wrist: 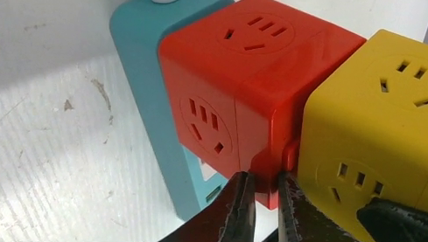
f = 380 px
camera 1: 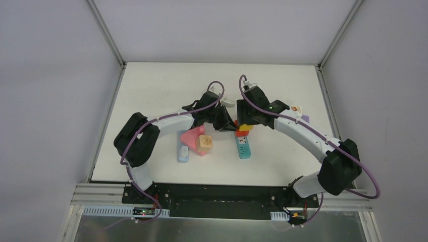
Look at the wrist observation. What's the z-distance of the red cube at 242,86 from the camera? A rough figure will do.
0.13 m

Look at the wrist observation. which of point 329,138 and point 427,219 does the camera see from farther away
point 329,138

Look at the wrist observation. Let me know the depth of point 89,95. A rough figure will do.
0.17 m

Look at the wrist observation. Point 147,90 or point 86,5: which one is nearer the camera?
point 86,5

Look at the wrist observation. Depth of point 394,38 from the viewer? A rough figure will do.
0.14 m

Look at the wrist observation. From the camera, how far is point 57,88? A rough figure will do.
0.16 m

